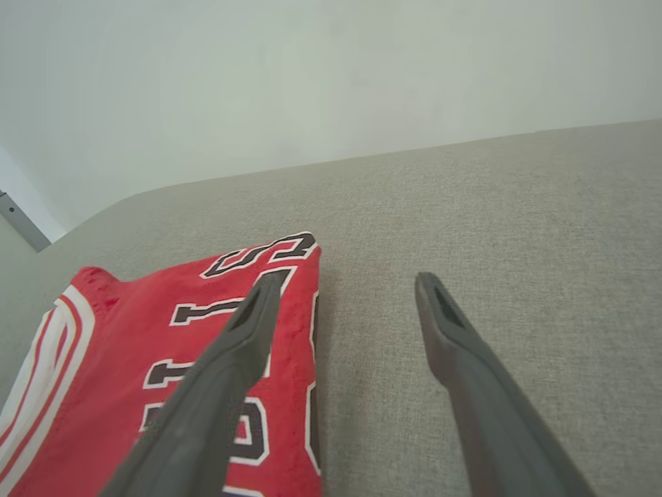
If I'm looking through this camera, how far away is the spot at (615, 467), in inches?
About 4.1 inches.
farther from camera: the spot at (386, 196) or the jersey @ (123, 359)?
The spot at (386, 196).
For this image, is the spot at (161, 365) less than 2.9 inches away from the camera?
No.
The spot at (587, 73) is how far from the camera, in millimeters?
About 444 millimeters.
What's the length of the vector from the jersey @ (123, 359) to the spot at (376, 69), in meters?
About 0.531 meters.
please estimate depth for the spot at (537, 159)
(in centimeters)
About 28.7 centimeters.
